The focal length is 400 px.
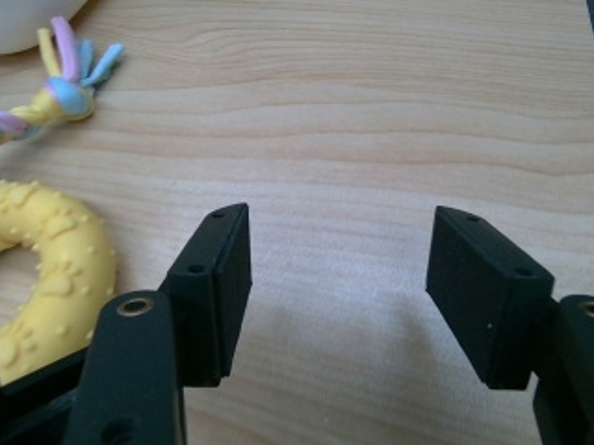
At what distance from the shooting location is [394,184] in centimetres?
13.9

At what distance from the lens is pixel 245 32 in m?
0.187

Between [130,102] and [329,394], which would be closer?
[329,394]

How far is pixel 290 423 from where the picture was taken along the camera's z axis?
10.3cm

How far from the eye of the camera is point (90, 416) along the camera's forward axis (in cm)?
4.7

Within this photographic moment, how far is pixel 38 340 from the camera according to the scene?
0.099m

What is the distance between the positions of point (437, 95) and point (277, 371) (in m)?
0.121

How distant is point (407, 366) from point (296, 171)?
0.074 m

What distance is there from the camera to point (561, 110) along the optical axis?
152 millimetres

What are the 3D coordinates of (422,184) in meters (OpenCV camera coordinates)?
(0.043, -0.013, 0.138)

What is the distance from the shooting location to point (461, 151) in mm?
145

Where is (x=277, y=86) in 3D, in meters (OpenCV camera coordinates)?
(-0.008, -0.057, 0.167)

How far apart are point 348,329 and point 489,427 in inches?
1.68

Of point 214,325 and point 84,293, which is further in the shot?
point 84,293

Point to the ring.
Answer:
[34,269]

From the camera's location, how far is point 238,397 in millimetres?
107

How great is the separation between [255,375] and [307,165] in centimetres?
7.3

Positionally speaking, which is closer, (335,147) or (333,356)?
(333,356)
